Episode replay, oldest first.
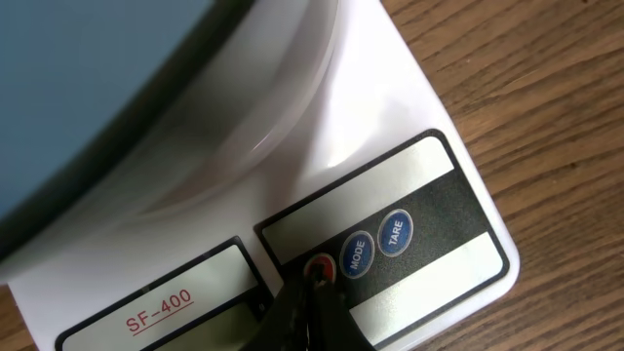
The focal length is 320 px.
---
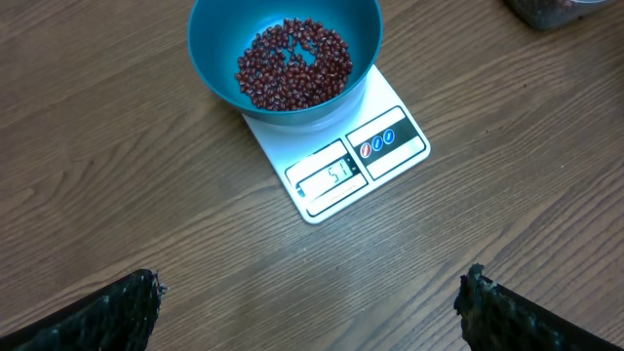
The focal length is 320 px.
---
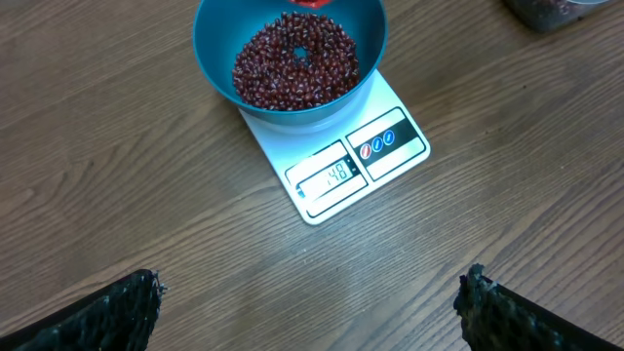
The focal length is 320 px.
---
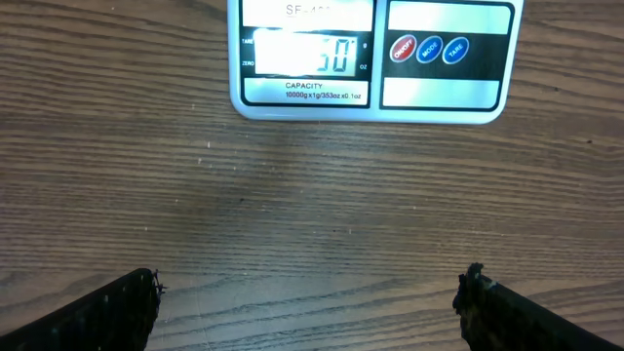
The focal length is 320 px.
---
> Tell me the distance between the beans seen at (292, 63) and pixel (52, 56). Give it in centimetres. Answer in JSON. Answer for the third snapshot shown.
{"estimate_cm": 31.7}
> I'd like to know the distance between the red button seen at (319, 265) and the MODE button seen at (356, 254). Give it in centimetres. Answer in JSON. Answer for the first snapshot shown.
{"estimate_cm": 1.2}
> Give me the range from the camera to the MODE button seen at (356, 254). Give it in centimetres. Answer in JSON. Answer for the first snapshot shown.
{"estimate_cm": 10.3}
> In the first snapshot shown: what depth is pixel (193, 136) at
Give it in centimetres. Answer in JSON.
{"estimate_cm": 9.5}
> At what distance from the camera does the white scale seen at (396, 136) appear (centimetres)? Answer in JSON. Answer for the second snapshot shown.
{"estimate_cm": 32.9}
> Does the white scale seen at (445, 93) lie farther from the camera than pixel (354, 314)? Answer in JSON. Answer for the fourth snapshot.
{"estimate": false}
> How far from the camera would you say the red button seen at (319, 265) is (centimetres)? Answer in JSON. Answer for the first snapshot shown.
{"estimate_cm": 10.2}
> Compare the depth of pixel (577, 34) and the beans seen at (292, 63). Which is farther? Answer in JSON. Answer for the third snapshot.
{"estimate": "pixel (577, 34)"}
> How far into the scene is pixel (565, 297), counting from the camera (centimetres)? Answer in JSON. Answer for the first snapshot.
{"estimate_cm": 11.8}
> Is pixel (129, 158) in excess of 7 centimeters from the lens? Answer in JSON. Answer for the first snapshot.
{"estimate": true}
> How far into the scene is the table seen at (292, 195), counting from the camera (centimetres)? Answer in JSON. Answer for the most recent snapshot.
{"estimate_cm": 18.9}
